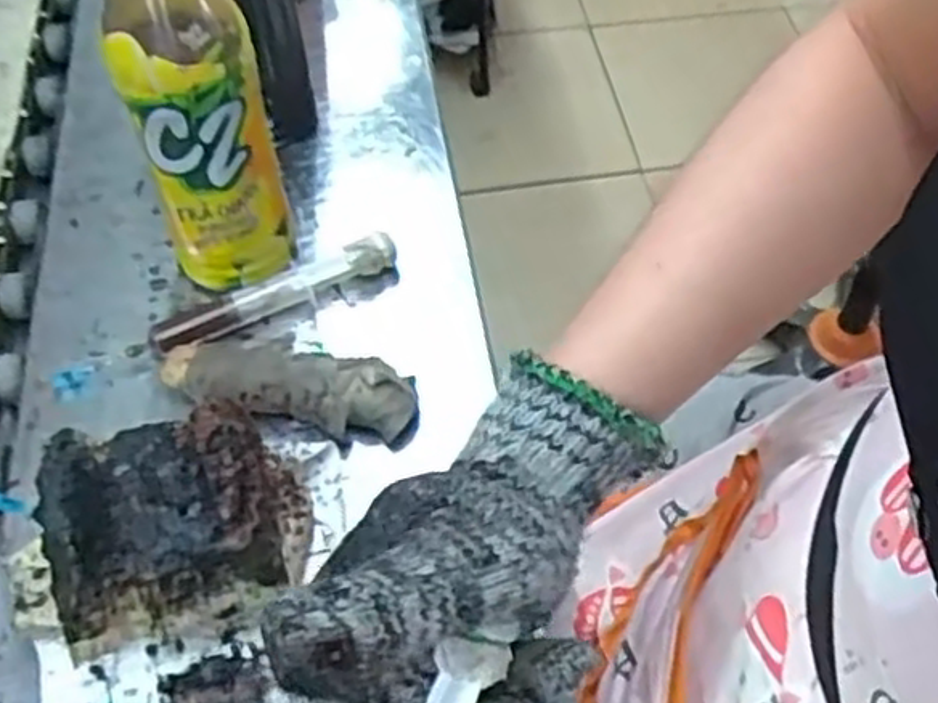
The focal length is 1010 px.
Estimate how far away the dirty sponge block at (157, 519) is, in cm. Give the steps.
Opposite edges: (43, 552), (307, 495)
Actual size ≈ 11.1 cm
Apparent size = sqrt((307 - 43)^2 + (552 - 495)^2) = 270 px
Distance = focal length * actual size / apparent size = 1010 * 11.1 / 270 = 41.5 cm
